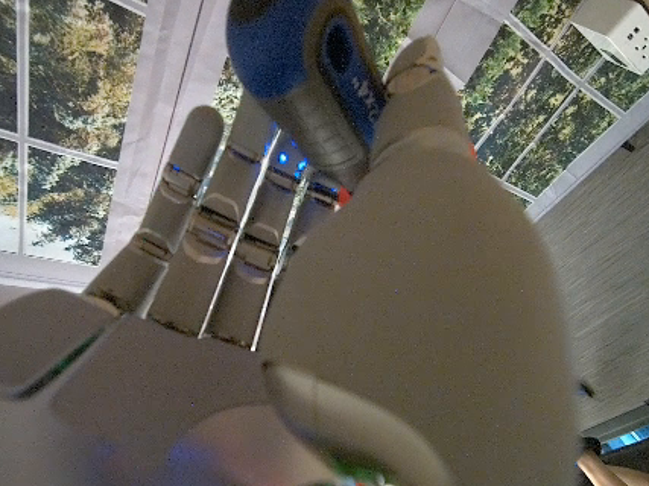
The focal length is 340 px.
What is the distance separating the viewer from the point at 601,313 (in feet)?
5.435

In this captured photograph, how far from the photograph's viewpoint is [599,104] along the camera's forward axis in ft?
2.489

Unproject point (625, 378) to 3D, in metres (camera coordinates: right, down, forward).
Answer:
(1.202, 0.518, 1.563)

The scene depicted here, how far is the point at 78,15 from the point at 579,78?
0.812 m

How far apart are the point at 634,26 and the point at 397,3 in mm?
362

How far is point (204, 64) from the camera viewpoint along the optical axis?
0.425 m

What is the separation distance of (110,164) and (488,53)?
0.611 m

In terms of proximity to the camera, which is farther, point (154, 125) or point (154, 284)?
point (154, 125)

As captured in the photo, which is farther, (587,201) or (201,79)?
(587,201)

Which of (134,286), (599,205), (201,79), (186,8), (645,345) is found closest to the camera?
(134,286)

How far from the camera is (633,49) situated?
61.1cm

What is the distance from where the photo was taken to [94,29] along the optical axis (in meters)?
0.360

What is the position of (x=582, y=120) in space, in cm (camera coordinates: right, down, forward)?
(50.4, -22.3, 77.4)

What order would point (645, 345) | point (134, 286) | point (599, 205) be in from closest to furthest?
point (134, 286) → point (645, 345) → point (599, 205)

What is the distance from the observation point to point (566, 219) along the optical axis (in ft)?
5.948

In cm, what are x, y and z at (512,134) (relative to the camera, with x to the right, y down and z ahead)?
(35.8, -19.4, 73.4)

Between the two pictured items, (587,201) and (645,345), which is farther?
(587,201)

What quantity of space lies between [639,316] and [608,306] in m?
0.099

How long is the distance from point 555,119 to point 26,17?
870 millimetres

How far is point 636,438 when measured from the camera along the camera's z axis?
4.765 feet

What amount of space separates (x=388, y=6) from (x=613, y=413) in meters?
1.817

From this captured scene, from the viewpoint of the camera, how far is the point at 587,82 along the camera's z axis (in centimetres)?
71.9

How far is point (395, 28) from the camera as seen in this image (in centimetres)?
50.3
